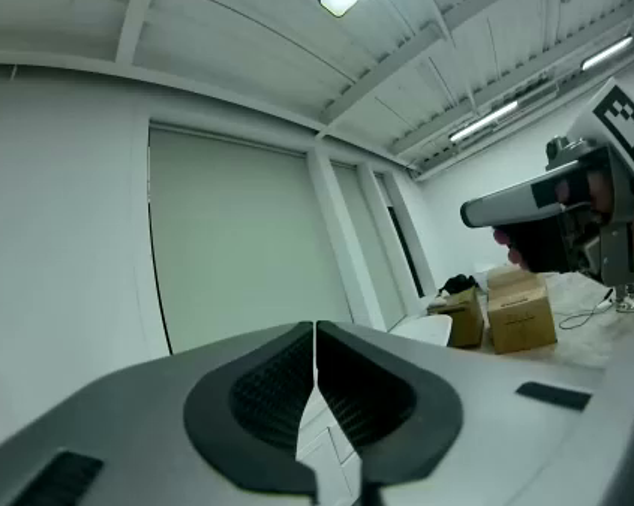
Question: In this image, is the surface at (273,15) over 0.6 m away from the camera?
Answer: Yes

Question: Depth estimate for the surface at (408,27), please. (in metres)
Answer: 1.18 m

Question: Camera distance of the surface at (198,225)? (in metres)
Answer: 1.31 m

Question: please estimate depth for the surface at (315,108)
(in metres)
Answer: 1.96 m

Question: Taking 1.4 m as the threshold, is the surface at (405,306) beyond it from the camera?
Answer: Yes

